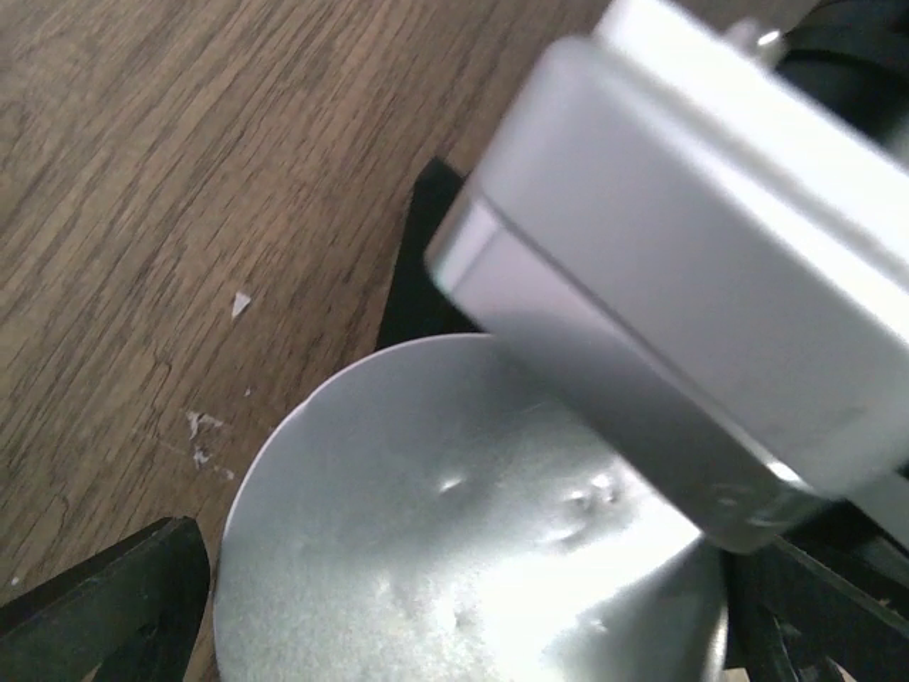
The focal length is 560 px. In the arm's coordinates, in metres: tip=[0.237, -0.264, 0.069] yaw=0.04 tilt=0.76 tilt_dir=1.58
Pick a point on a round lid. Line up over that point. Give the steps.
Round lid: at (433, 526)
Where the gripper would land: (463, 548)
Gap right in the image ≈ -0.005 m
Gap up in the image ≈ 0.003 m
Image right, in the arm's axes = (cos(yaw), sin(yaw)) = (cos(0.04), sin(0.04)) = (0.999, 0.040)
Image up, in the arm's axes = (-sin(yaw), cos(yaw)) = (-0.040, 0.999)
Move = gap right · image right + gap up · image up = -0.005 · (0.999, 0.040) + 0.003 · (-0.040, 0.999) = (-0.005, 0.003) m
Goal = tip + move = (0.237, -0.264) + (-0.005, 0.003) = (0.232, -0.261) m
Distance to move = √((-0.005)² + 0.003²) = 0.006 m
Lined up before moving (within 0.02 m)? 0.006 < 0.02, so yes
